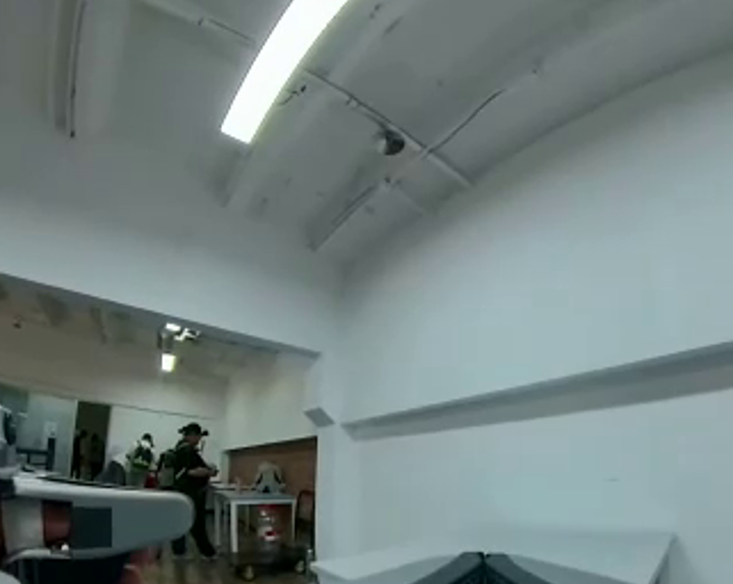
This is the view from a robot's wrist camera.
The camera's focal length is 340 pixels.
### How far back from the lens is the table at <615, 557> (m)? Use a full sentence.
The camera is separated from the table at <615, 557> by 0.612 m.

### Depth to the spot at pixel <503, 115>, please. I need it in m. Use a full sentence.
Looking through the camera, the spot at pixel <503, 115> is about 1.890 m away.

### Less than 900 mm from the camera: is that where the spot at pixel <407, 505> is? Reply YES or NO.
NO

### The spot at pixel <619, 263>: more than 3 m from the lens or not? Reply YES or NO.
NO

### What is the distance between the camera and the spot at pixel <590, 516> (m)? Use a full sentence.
From the lens, the spot at pixel <590, 516> is about 1.022 m away.

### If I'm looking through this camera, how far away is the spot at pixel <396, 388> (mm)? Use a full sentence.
From the lens, the spot at pixel <396, 388> is about 2302 mm away.

